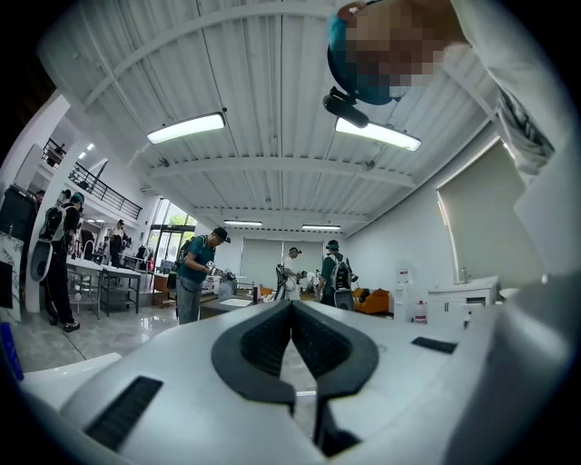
(1) Does the spot at pixel (275,187) sit beyond the 20 ft mark from the camera? Return JSON.
Solution: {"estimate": false}
(2) Which has the larger depth value, the spot at pixel (258,153) or the spot at pixel (237,211)? Return JSON.
Solution: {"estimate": "spot at pixel (237,211)"}
(3) Q: distance between the spot at pixel (275,187) and the spot at pixel (280,230) in feet? Return JSON.
Solution: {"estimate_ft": 8.4}
(4) How far does the camera sit from the spot at pixel (280,230) in feet? Return JSON.
Solution: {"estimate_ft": 17.5}
(5) Which one is more in the foreground, the spot at pixel (169,225) or the spot at pixel (172,300)? Return JSON.
Solution: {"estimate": "spot at pixel (172,300)"}
(6) What's the distance to the spot at pixel (392,212) from the camera position in feet? Return JSON.
Solution: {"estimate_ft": 10.3}
(7) Give the 3D distance separating the spot at pixel (169,225) and the spot at pixel (258,153). Report lengths in feet. Return JSON.
Solution: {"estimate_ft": 22.0}
